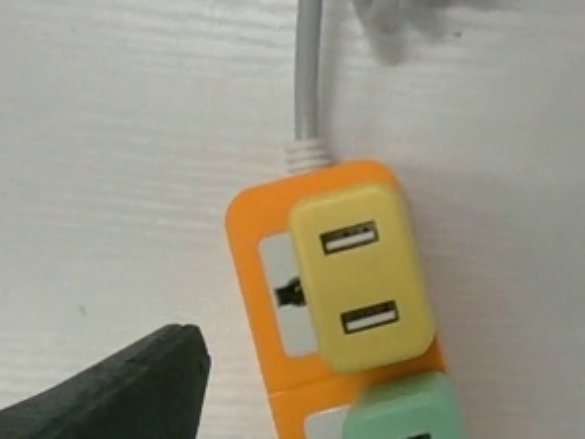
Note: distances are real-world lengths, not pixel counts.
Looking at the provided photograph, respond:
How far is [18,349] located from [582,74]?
19.2 cm

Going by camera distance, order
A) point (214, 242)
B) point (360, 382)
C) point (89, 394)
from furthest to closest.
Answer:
point (214, 242)
point (360, 382)
point (89, 394)

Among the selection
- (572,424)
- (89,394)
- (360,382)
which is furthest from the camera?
(572,424)

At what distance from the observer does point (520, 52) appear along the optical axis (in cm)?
25.9

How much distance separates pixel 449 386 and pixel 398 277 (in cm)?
2.9

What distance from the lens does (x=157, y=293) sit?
272 mm

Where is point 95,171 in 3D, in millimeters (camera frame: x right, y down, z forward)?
(-58, -15, 277)

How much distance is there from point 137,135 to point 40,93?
1.28 inches

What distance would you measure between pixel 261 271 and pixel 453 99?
0.266 feet

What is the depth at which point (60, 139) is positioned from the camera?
28.0 centimetres

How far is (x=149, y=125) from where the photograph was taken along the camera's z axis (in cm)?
27.6

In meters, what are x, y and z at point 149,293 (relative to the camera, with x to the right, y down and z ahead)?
(-0.042, 0.023, 0.272)

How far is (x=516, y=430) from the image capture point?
252 mm

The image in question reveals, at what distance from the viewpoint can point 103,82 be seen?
0.279 meters

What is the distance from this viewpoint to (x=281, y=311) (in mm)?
233

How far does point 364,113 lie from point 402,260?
0.295ft

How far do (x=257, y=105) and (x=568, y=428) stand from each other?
13.7cm

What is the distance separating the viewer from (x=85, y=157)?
0.912 feet

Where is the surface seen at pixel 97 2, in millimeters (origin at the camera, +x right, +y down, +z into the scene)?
(-58, -67, 281)

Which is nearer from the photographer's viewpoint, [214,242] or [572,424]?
[572,424]

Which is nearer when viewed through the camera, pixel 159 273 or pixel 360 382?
pixel 360 382

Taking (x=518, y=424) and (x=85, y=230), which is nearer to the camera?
(x=518, y=424)

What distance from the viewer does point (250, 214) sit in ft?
0.777
